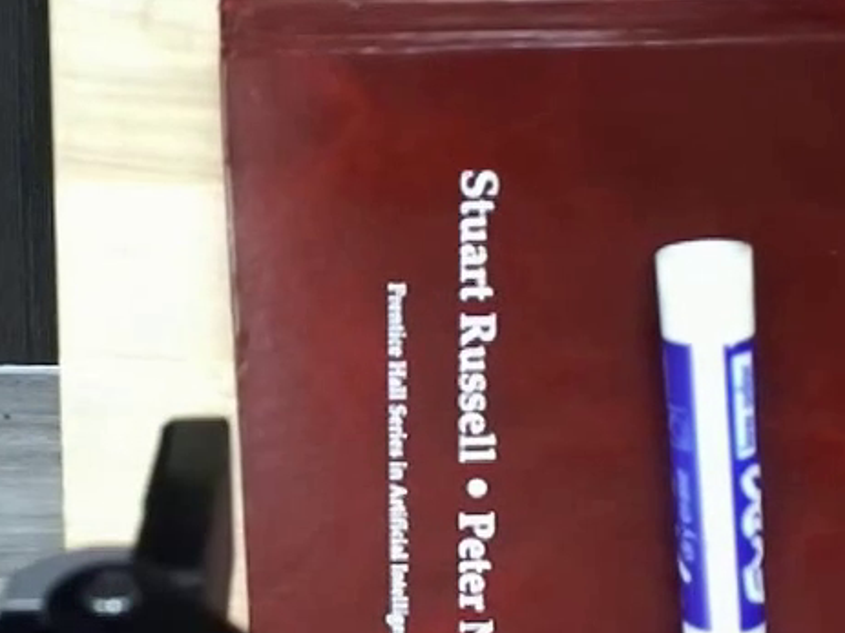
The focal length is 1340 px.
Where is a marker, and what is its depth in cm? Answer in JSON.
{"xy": [698, 267], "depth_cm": 26.7}
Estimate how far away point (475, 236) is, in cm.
28.0
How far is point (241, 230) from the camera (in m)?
0.280
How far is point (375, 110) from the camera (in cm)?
27.3
